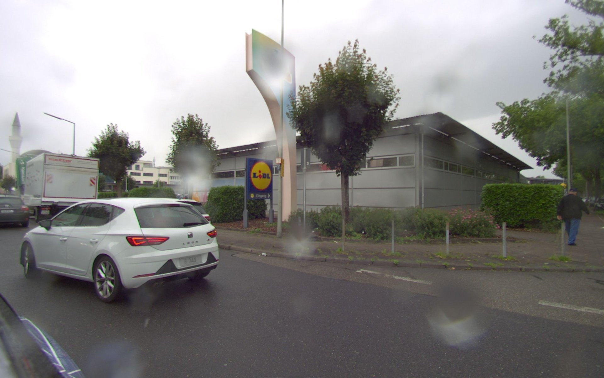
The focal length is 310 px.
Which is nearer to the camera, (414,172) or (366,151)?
(366,151)

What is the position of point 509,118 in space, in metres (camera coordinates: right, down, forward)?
(19.35, -6.17, 28.65)

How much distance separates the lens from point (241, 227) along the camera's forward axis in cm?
1387

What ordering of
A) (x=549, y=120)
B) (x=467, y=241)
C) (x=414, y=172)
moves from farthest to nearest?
(x=549, y=120), (x=414, y=172), (x=467, y=241)

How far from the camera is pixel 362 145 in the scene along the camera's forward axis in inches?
459

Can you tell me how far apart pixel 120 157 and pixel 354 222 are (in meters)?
22.6

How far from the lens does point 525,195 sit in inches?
485

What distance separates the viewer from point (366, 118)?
11.6m

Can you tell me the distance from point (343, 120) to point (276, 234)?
464 cm

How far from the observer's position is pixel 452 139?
62.0 feet

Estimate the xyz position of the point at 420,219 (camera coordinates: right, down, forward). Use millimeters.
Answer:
(3931, 966, 10018)

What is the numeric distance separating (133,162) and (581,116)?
34.5m

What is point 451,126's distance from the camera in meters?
16.5

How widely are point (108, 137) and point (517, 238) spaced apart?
29.6m

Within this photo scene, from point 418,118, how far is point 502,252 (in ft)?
27.2

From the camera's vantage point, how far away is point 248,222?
13.4 metres

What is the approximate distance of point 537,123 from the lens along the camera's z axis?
2493cm

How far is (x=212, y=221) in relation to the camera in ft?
16.7

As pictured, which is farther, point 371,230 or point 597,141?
point 597,141

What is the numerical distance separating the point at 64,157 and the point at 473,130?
2273cm

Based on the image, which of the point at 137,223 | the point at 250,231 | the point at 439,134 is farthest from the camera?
the point at 439,134

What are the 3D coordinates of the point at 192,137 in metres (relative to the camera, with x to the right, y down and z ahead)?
(-6.56, -3.08, 19.72)

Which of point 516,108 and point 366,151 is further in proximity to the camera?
point 516,108
